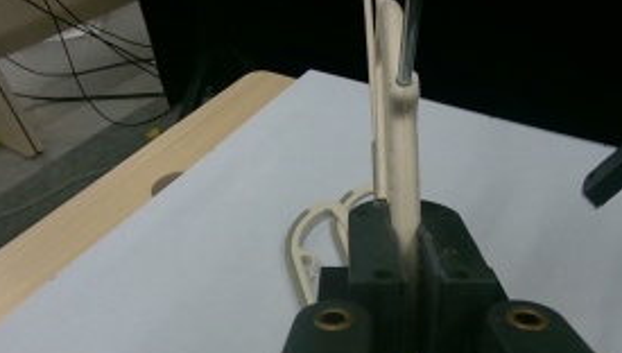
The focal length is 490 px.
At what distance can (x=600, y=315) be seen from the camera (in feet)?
1.129

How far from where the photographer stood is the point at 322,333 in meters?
0.067

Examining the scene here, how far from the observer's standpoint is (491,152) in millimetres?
498

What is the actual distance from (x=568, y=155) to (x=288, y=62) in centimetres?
88.2

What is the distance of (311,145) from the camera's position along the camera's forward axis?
526 mm

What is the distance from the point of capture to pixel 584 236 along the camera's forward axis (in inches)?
15.93

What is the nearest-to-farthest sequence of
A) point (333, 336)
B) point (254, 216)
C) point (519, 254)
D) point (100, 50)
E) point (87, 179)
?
point (333, 336) → point (519, 254) → point (254, 216) → point (87, 179) → point (100, 50)

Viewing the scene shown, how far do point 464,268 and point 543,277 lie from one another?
34.6 centimetres

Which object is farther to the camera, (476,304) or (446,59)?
(446,59)

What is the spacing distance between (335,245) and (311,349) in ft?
1.179

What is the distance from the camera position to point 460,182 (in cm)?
46.8

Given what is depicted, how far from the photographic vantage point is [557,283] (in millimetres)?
370

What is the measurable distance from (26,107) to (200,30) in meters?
0.883

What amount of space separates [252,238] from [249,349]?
10.8cm

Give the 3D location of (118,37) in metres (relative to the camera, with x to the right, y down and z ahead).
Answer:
(-0.717, -0.522, 1.961)

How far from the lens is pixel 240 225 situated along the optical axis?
447mm

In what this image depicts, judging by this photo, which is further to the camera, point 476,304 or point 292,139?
point 292,139

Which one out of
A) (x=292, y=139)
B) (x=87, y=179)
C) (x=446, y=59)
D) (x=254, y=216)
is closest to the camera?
(x=254, y=216)

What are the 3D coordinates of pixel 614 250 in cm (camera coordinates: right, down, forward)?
(25.8, 6.2, 39.1)

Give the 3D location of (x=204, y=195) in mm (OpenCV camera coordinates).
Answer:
(-100, 19, 481)

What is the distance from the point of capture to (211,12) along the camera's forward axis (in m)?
1.281

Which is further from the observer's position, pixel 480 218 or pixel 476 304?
pixel 480 218

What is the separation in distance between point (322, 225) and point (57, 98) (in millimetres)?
1713
